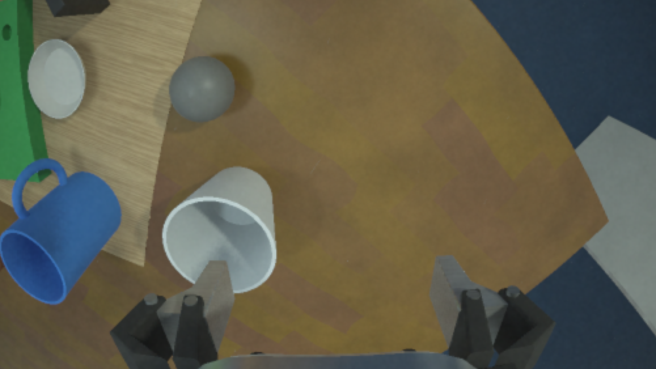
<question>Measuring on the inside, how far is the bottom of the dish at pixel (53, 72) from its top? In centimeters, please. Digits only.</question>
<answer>1.4</answer>
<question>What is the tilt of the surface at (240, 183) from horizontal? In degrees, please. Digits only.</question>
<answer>81</answer>
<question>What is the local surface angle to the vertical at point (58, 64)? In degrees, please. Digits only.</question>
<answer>90</answer>
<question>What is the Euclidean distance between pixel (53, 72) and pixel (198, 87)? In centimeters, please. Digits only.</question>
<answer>18.2</answer>
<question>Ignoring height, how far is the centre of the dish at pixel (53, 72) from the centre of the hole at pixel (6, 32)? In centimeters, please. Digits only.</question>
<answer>8.2</answer>
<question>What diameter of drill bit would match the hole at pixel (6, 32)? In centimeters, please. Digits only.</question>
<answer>1.7</answer>
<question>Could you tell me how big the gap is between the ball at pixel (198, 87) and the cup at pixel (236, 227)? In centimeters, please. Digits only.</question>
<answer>4.7</answer>
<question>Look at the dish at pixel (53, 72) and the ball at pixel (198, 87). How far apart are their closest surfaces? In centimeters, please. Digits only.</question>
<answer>9.3</answer>
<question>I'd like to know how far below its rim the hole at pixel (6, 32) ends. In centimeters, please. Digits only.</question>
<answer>1.1</answer>
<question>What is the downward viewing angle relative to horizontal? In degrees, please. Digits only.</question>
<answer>64</answer>
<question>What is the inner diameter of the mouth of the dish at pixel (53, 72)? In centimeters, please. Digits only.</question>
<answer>7.4</answer>
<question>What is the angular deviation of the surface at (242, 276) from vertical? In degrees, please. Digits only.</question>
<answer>10</answer>
